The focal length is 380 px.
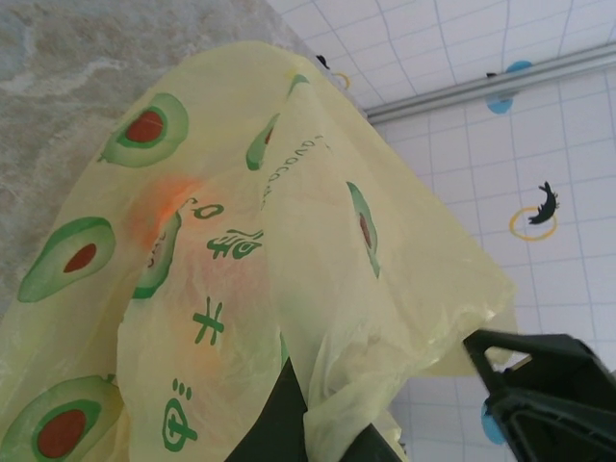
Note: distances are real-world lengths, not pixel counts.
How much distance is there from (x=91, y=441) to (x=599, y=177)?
2.772ft

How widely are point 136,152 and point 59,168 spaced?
47 mm

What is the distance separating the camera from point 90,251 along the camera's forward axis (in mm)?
222

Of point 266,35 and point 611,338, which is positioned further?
point 611,338

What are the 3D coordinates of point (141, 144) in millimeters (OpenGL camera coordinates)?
(-100, 53, -226)

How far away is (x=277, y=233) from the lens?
110mm

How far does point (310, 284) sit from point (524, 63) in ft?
2.692

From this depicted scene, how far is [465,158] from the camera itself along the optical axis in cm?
79.3

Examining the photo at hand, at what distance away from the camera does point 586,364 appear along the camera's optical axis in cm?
22.5

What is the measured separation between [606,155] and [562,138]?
0.079 meters

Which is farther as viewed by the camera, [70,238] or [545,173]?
[545,173]

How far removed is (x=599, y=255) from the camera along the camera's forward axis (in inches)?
26.80

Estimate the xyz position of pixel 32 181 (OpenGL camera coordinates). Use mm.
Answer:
(-155, 29, -211)

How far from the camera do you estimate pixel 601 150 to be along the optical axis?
69.0cm

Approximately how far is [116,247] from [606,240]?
79.9 centimetres

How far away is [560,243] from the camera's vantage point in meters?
0.708

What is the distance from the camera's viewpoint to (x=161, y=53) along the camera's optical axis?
0.309m

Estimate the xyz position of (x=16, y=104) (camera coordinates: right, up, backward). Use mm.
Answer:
(-162, 72, -208)

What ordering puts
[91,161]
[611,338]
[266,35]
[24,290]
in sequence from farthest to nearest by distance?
[611,338] → [266,35] → [91,161] → [24,290]

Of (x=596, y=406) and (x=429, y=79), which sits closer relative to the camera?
(x=596, y=406)

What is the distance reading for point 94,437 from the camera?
0.217 metres

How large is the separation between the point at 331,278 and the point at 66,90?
232 millimetres

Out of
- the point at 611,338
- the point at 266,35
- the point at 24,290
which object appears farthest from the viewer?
the point at 611,338
